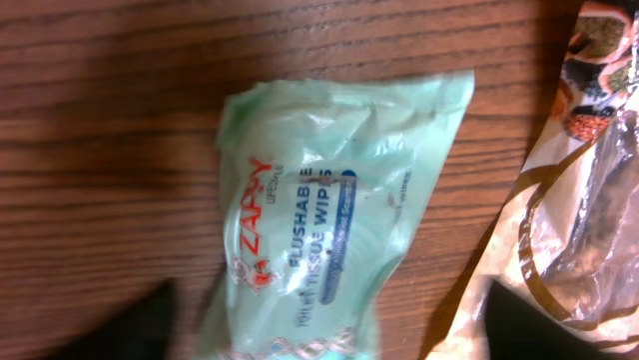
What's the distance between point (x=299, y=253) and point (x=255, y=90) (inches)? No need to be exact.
Close to 2 inches.
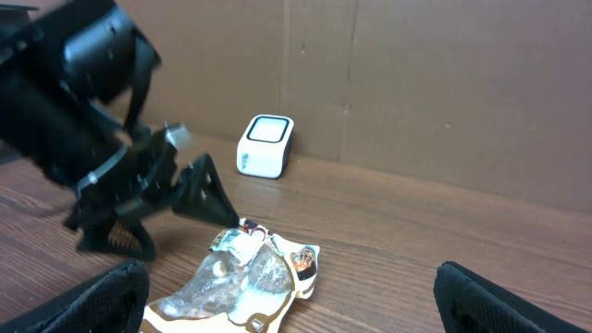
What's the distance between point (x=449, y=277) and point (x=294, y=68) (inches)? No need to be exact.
Close to 23 inches.
